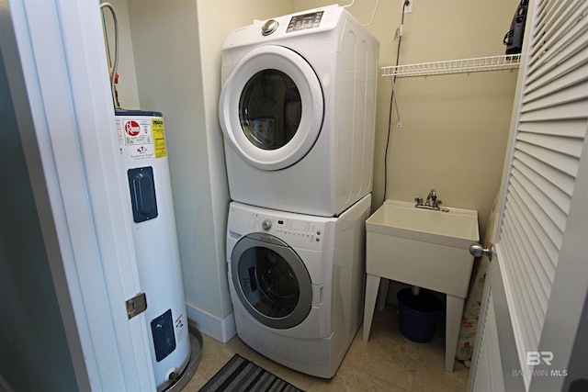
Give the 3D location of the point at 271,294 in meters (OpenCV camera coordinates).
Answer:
(-0.12, 0.54, 1.55)

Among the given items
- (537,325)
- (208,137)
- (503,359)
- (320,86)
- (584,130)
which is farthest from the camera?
(208,137)

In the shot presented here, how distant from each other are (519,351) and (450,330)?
111 cm

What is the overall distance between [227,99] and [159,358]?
1325 mm

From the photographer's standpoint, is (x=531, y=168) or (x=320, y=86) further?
(x=320, y=86)

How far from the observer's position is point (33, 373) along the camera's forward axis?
0.94 meters

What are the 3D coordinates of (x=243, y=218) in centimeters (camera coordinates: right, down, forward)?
(-26, 12, 145)

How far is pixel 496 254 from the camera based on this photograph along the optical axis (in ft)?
2.90

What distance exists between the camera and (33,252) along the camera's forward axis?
631 mm

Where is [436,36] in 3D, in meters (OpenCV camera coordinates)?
(0.81, -0.90, 1.58)

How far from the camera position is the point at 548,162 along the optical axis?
53cm

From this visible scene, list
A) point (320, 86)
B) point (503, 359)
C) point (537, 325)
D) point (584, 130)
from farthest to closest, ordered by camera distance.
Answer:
point (320, 86) → point (503, 359) → point (537, 325) → point (584, 130)

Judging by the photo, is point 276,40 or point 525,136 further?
point 276,40

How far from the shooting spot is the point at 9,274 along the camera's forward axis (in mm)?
828

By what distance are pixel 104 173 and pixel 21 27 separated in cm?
25

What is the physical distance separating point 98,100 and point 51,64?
0.26 feet

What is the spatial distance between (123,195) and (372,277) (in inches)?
55.7

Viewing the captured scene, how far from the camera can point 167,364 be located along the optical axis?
4.76ft

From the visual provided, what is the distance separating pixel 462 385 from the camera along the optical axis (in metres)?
1.44

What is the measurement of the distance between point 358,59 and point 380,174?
32.9 inches

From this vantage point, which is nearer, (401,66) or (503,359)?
(503,359)

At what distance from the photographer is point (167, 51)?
4.84ft

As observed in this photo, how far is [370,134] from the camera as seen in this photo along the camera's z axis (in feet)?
5.28
